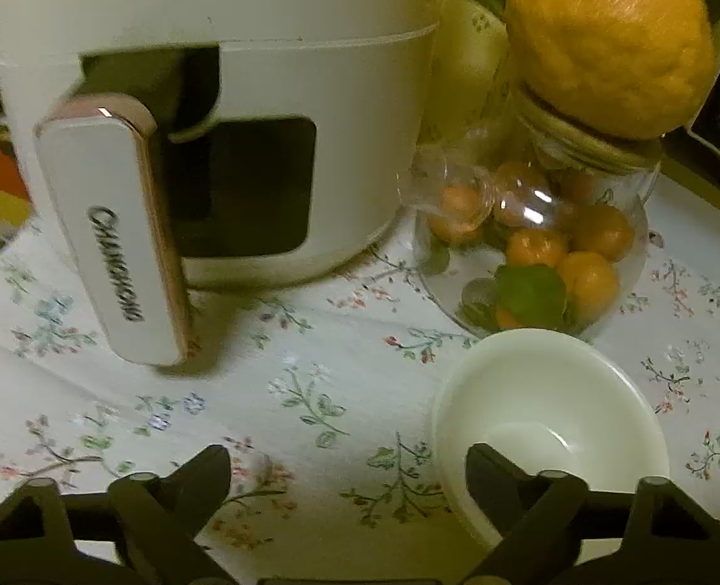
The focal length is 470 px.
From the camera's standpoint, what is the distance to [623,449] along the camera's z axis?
0.194 m

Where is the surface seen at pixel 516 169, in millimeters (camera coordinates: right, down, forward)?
(78, -63, 222)

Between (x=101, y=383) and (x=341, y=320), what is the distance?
130mm

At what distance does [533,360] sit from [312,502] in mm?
122

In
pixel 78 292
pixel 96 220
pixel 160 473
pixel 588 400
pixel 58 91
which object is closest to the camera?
pixel 96 220

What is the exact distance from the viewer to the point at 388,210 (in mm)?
262

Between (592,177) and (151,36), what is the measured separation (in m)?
0.204

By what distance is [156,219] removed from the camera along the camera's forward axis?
0.136 metres

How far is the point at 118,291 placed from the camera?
156 millimetres

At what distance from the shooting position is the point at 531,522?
7.5cm

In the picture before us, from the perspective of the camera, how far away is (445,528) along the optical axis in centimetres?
18.8

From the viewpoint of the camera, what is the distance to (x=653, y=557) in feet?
0.183

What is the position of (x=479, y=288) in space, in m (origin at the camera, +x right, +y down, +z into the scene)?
(0.068, -0.003, 0.262)

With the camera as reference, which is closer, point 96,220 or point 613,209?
point 96,220

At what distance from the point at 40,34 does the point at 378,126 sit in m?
0.154

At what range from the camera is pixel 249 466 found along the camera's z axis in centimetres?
19.2
